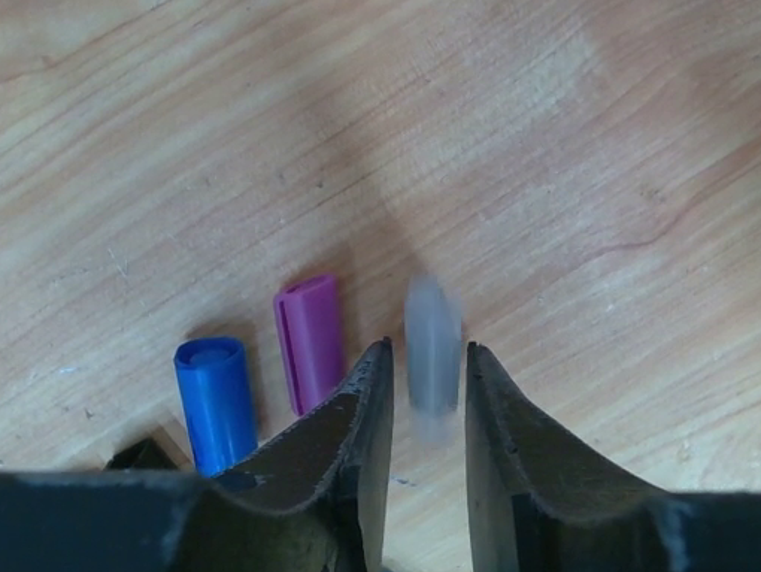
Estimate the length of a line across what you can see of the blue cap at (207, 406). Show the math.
Actual size ≈ 1.4 cm
Edges: (184, 411), (250, 399)
Apparent size = √((250 − 184)² + (411 − 399)²) = 67 px
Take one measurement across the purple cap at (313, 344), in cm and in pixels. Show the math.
Actual size ≈ 1.5 cm
Edges: (280, 348), (341, 341)
Apparent size = √((341 − 280)² + (348 − 341)²) = 61 px
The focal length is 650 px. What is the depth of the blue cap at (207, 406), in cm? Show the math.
Distance = focal length × actual size / apparent size = 650 × 1.4 / 67 = 13.6 cm
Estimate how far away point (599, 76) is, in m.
0.140
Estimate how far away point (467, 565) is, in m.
0.181
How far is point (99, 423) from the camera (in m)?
0.155
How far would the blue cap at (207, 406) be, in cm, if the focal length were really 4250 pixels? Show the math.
Distance = focal length × actual size / apparent size = 4250 × 1.4 / 67 = 88.8 cm
